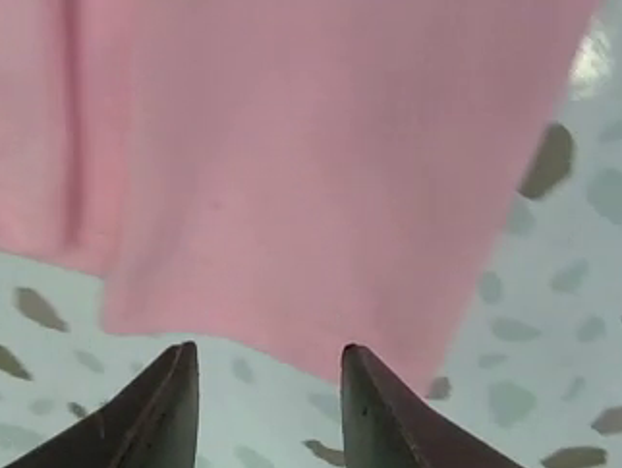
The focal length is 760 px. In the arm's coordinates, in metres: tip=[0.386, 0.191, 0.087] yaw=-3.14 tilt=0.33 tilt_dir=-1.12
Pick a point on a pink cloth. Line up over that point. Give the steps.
Pink cloth: at (223, 53)
Spot straight below the gripper: (307, 189)
Gap right in the image ≈ -0.022 m
Gap up in the image ≈ 0.038 m
Image right, in the arm's axes = (cos(yaw), sin(yaw)) = (cos(-3.14), sin(-3.14)) = (-1.000, -0.002)
Image up, in the arm's axes = (-sin(yaw), cos(yaw)) = (0.002, -1.000)
Move = gap right · image right + gap up · image up = -0.022 · (-1.000, -0.002) + 0.038 · (0.002, -1.000) = (0.022, -0.038) m
Target = tip + move = (0.386, 0.191) + (0.022, -0.038) = (0.408, 0.153) m
Distance to move = √(0.022² + (-0.038)²) = 0.044 m
Lined up before moving (within 0.02 m)? 0.044 ≥ 0.02, so no
